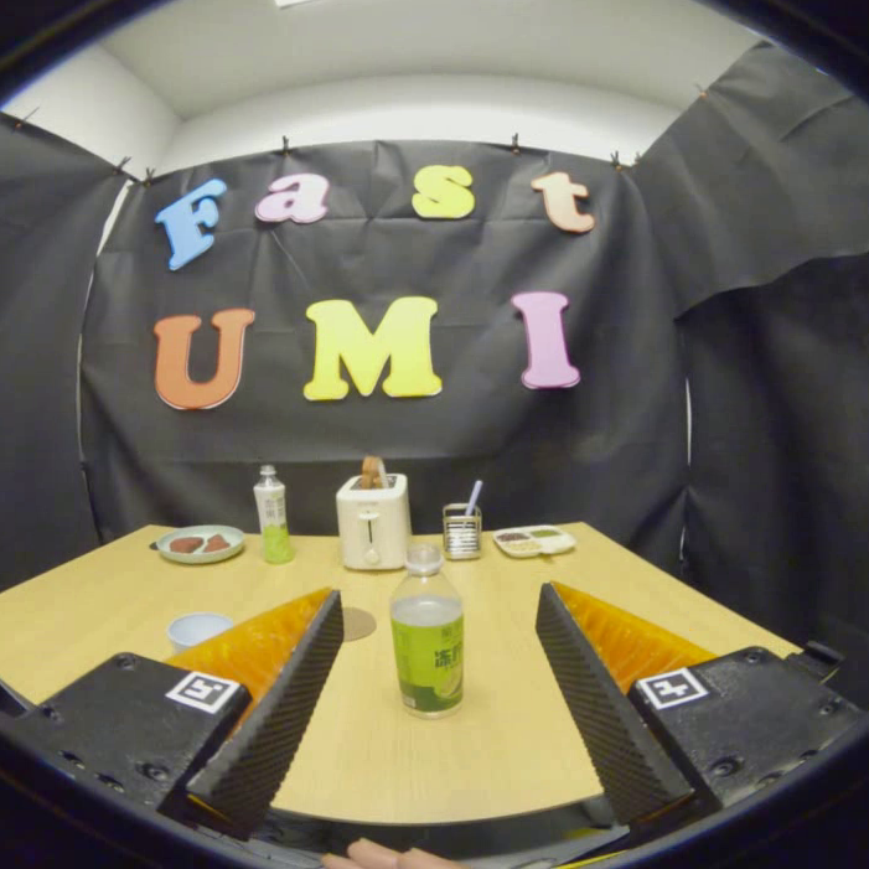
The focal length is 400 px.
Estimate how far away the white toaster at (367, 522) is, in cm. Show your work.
Physical size ≈ 12.5 cm
Edge pixels: (338, 525), (409, 520)
Size in pixels = √((409 − 338)² + (525 − 520)²) = 71 px
Depth = focal length × physical size / size in pixels = 400 × 12.5 / 71 = 70.4 cm
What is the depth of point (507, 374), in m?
0.983
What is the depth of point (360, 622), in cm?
47.5
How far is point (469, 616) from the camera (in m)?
0.490
